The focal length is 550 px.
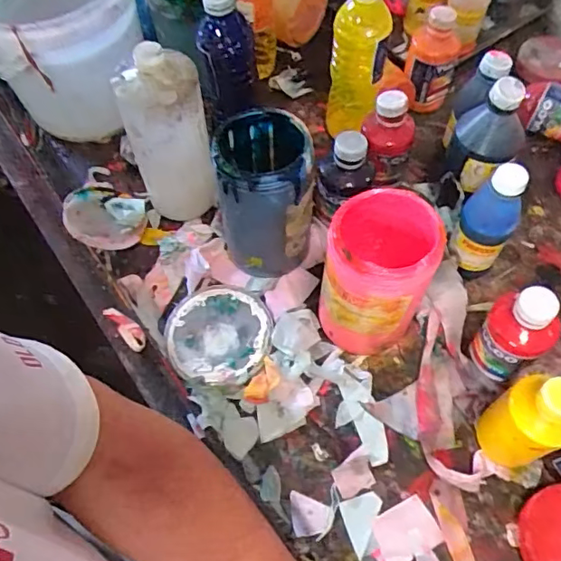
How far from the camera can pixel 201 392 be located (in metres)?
0.55

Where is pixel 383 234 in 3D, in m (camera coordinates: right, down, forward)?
(0.097, -0.043, 0.523)

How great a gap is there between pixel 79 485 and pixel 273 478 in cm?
21.5

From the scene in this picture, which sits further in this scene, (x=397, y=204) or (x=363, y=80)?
(x=363, y=80)

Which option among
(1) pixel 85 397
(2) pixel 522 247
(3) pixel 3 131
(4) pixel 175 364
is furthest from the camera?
(3) pixel 3 131

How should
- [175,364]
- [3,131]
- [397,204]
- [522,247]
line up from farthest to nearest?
[3,131]
[522,247]
[175,364]
[397,204]

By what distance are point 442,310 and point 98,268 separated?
1.259ft

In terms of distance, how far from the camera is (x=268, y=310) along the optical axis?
0.61 meters

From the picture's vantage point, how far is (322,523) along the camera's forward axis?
0.51m

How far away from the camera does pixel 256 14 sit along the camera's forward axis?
2.301 feet

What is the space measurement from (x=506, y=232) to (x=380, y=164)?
161 millimetres

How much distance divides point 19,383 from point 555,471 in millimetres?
461

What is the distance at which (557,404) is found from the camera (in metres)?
0.44

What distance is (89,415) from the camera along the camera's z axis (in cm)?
37.4

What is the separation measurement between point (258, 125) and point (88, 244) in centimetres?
23.6

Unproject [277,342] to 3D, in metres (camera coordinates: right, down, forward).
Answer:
(-0.003, 0.065, 0.579)

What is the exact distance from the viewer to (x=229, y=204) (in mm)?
531

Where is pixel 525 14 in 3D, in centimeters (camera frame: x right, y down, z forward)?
(36.0, -39.2, 81.6)

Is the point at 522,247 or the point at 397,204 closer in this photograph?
the point at 397,204

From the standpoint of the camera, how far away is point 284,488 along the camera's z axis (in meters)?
0.54

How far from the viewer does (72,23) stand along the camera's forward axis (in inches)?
22.20

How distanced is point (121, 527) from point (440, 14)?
62.4 cm
